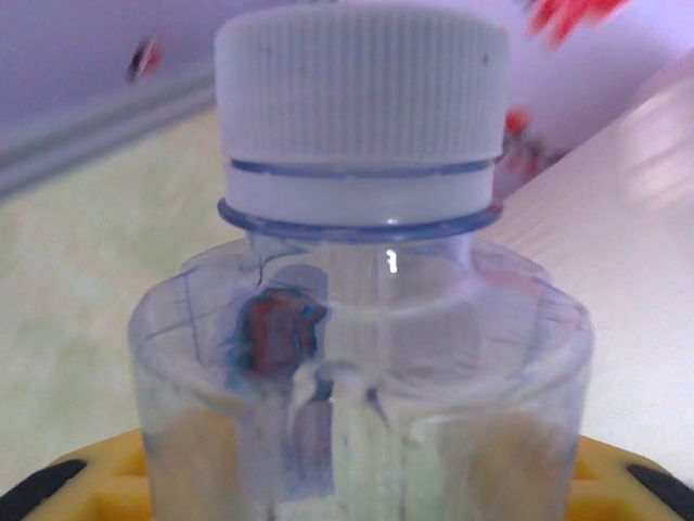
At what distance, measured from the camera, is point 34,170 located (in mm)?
320

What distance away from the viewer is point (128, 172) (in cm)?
33.8

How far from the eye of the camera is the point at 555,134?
1.533 feet

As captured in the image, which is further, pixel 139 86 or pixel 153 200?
pixel 139 86

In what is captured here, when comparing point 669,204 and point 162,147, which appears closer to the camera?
point 669,204

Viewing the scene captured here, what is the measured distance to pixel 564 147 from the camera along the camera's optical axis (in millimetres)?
471

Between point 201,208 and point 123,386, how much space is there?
0.497 feet

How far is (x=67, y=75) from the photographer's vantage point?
13.14 inches

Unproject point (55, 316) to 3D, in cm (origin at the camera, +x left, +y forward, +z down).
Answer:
(18.9, 27.4, 3.7)

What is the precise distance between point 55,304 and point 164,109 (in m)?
0.212

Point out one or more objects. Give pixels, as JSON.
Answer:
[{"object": "white ribbed cap", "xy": [362, 92]}]

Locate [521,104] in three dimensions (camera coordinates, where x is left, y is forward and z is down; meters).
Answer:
(-0.193, 0.469, -0.172)

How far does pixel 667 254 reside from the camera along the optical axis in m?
0.197

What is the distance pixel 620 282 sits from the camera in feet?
0.702

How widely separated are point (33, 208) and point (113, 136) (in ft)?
0.327

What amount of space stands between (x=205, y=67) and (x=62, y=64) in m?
0.158

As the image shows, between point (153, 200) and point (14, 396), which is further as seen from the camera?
point (153, 200)

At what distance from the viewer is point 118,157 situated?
1.112 ft
